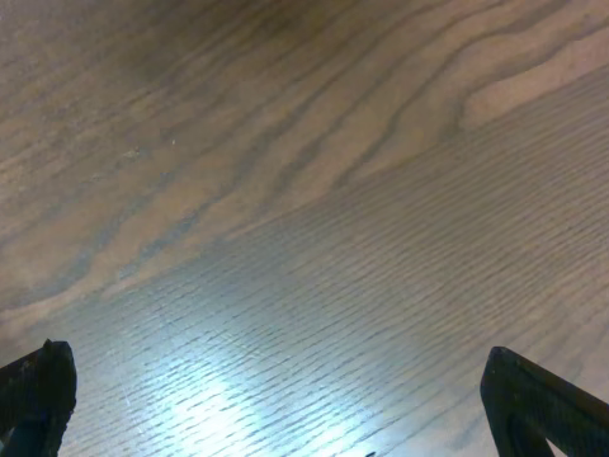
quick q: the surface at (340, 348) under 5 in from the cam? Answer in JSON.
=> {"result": false}
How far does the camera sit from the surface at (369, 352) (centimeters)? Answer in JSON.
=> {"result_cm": 24.6}
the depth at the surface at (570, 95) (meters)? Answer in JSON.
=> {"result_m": 0.242}
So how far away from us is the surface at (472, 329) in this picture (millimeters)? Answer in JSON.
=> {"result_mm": 252}
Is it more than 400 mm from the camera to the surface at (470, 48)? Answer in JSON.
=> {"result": false}
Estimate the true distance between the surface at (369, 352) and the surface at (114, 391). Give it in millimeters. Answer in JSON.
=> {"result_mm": 150}
